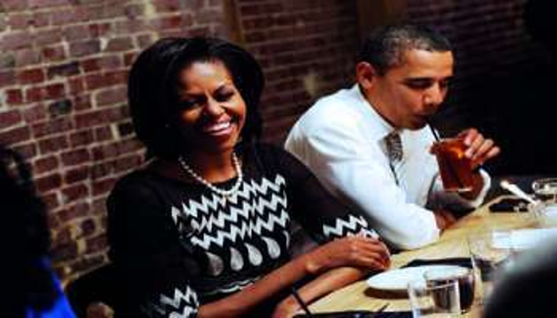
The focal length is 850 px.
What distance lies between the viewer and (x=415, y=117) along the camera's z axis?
291 cm

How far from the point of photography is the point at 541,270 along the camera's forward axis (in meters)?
0.48

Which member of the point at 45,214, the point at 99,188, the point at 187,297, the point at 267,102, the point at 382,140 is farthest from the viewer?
the point at 267,102

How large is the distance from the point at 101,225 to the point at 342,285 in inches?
69.9

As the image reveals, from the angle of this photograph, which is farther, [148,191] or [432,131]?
[432,131]

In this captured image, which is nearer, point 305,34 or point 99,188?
point 99,188

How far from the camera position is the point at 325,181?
2822 millimetres

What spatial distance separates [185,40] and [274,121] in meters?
2.33

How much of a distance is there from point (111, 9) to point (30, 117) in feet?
2.14

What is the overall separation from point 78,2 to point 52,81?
14.5 inches

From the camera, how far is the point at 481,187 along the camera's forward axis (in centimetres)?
291

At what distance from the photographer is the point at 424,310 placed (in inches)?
63.9

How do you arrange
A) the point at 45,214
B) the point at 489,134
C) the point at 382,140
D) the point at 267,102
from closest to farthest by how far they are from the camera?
the point at 45,214
the point at 382,140
the point at 267,102
the point at 489,134

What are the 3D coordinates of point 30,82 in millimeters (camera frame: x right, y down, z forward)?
(-975, -302, 3344)

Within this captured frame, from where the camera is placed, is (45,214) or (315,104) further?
(315,104)

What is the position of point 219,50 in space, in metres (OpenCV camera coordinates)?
(-0.17, -0.32, 2.47)

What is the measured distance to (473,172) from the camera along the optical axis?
278cm

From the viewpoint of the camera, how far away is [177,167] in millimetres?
2406

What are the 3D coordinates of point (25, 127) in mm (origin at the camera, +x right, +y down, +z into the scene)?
(-983, -124, 3311)

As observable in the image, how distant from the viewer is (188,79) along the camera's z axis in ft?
7.79

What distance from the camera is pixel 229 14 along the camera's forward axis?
451cm

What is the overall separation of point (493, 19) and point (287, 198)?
4877mm

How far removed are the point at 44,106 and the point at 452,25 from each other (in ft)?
12.6
